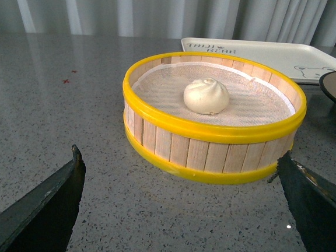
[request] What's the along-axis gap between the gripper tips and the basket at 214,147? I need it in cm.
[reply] 9.0 cm
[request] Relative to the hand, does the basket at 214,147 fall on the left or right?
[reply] right
